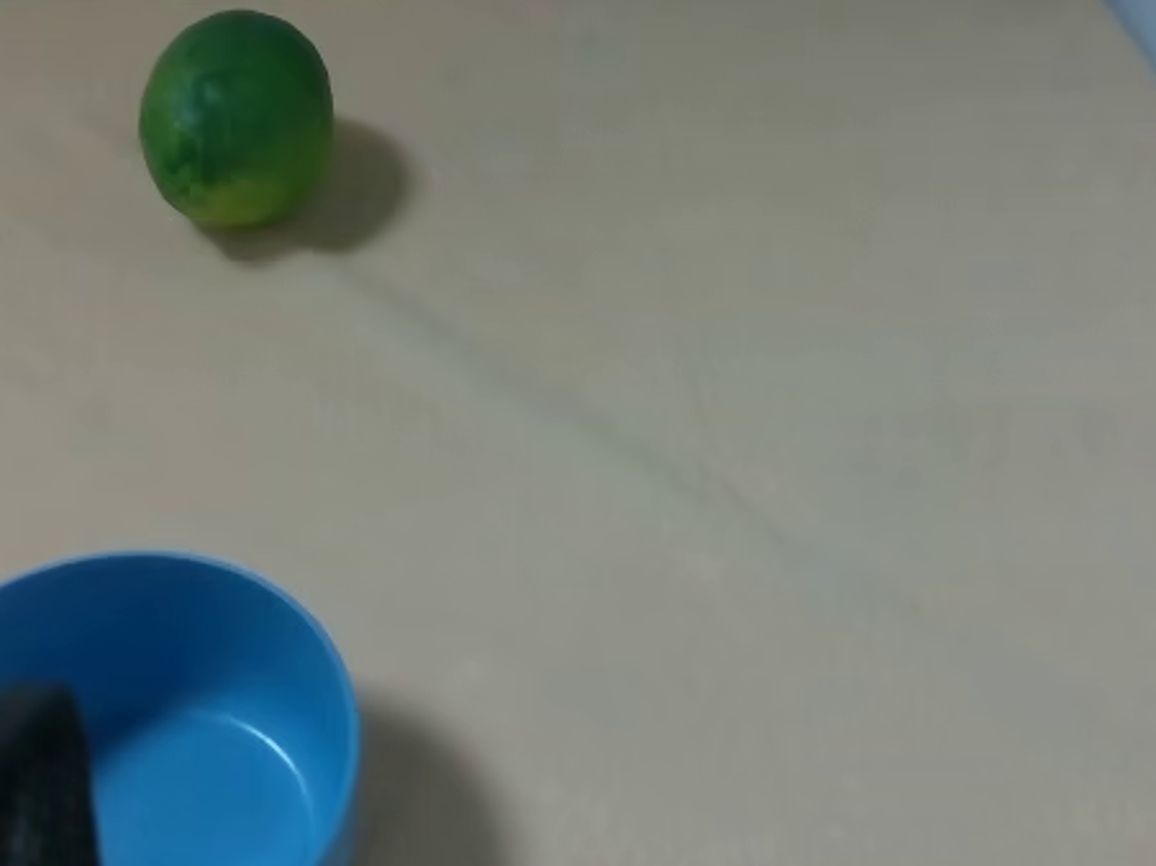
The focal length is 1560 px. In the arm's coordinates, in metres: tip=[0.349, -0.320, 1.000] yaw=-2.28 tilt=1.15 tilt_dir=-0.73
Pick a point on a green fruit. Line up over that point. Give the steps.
Green fruit: at (237, 119)
Spot straight below the gripper: below the picture
Offset right in the picture ≈ -0.115 m
Offset up in the picture ≈ 0.357 m
Picture right, in the arm's axes = (cos(yaw), sin(yaw)) = (cos(-2.28), sin(-2.28)) = (-0.651, -0.759)
Picture up, in the arm's axes = (-sin(yaw), cos(yaw)) = (0.759, -0.651)
Move = offset right · picture right + offset up · picture up = -0.115 · (-0.651, -0.759) + 0.357 · (0.759, -0.651) = (0.346, -0.145) m
Target = tip + move = (0.349, -0.320) + (0.346, -0.145) = (0.695, -0.465) m
Length of the move = √(0.346² + (-0.145)²) = 0.375 m
Lined up already (within 0.02 m)? 0.375 ≥ 0.02, so no
